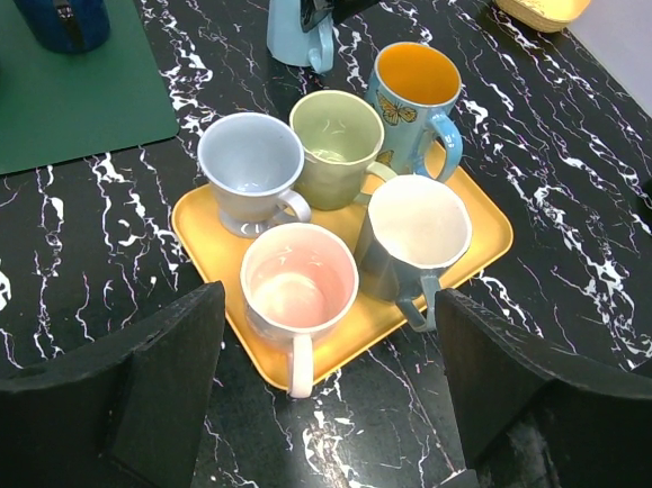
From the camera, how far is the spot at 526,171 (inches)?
20.8 in or so.
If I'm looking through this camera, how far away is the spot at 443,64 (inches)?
The spot at 443,64 sits about 16.8 in away.
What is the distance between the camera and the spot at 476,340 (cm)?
The camera is 10.8 cm from the spot at 476,340.
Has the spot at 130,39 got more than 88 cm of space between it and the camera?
No.
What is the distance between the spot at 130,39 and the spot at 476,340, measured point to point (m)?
Estimated: 0.574 m.
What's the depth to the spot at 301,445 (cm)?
35.5 cm from the camera.
